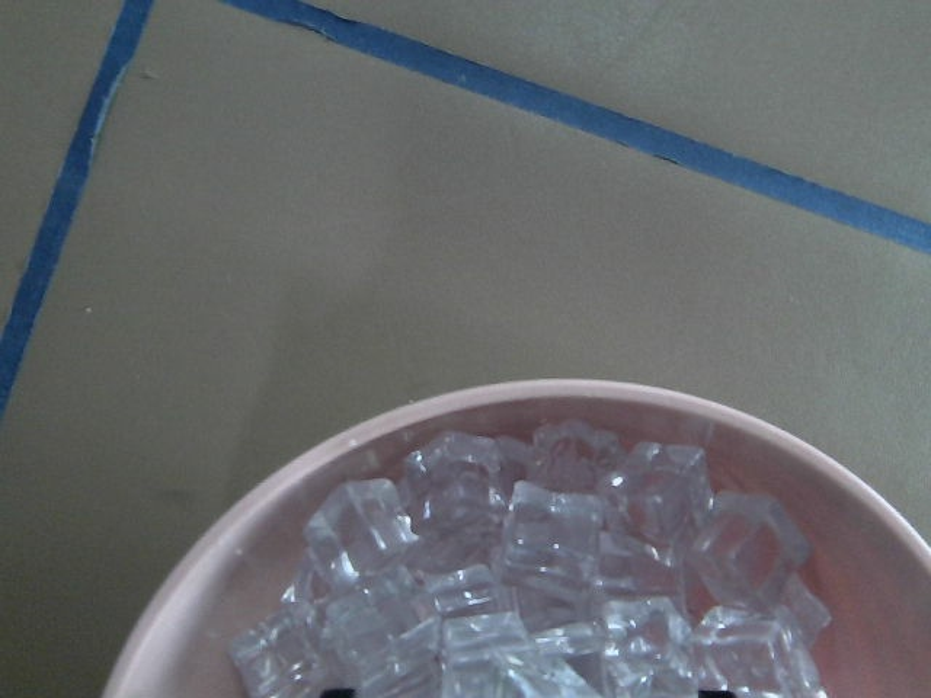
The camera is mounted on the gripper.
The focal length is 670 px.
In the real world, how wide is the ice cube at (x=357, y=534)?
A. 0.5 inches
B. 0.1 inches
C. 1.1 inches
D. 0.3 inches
C
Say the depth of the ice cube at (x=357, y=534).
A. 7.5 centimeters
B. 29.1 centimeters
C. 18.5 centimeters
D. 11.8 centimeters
C
